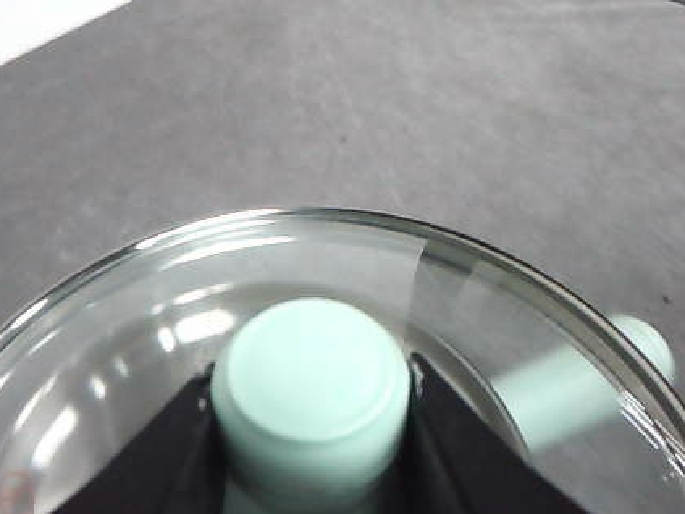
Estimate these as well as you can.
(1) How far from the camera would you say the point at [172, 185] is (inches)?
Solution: Approx. 20.0 inches
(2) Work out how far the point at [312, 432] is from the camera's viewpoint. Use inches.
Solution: Approx. 3.7 inches
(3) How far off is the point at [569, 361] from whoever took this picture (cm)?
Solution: Approx. 17.7 centimetres
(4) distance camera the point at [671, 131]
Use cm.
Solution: Approx. 57.2 centimetres
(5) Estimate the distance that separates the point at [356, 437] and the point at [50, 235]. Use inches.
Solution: Approx. 16.7 inches
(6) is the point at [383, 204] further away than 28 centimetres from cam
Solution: Yes
